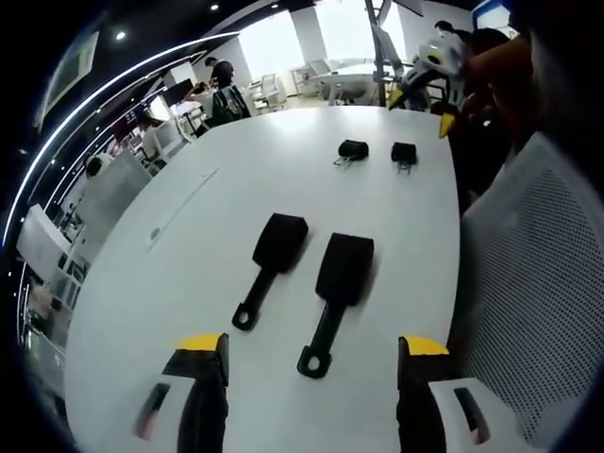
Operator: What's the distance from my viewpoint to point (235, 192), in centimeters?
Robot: approximately 38.0 cm
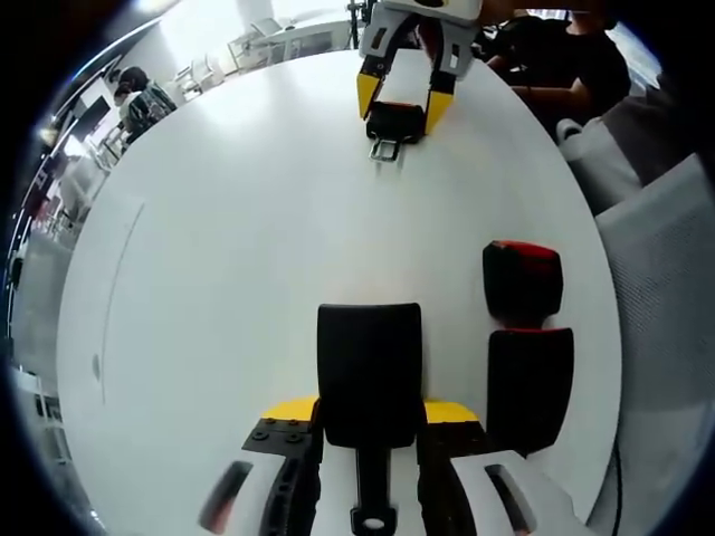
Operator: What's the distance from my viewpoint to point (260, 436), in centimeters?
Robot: approximately 6.3 cm
